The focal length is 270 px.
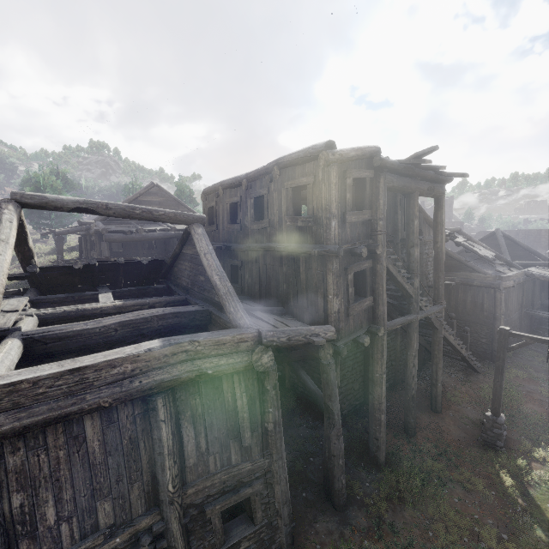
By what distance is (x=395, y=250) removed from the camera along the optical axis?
44.7ft

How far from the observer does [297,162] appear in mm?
8570

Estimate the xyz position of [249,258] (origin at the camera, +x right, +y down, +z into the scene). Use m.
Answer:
(-1.05, -0.66, 11.41)

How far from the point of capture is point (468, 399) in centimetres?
1375

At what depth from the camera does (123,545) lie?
4852 mm

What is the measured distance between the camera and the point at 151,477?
5.05 m

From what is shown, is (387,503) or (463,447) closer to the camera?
(387,503)

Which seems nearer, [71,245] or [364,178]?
[364,178]

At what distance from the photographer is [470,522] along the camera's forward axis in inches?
308

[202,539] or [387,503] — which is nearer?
[202,539]

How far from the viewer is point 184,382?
5203 mm

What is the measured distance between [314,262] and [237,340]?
12.2ft

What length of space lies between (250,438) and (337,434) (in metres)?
2.96

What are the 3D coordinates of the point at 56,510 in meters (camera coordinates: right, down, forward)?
(-3.36, 3.64, 4.23)

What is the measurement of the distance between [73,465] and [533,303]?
94.7 ft

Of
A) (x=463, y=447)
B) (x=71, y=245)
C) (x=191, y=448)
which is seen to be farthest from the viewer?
(x=71, y=245)

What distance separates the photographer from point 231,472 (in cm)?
590

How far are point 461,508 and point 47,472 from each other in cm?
1082

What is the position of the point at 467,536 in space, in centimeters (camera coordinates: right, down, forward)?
(531, 719, 753)

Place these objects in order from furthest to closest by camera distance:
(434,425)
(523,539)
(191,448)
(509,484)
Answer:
(434,425), (509,484), (523,539), (191,448)

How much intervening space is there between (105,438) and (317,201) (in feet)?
23.8

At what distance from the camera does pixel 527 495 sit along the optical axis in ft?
28.8

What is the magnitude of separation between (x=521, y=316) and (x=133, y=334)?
998 inches
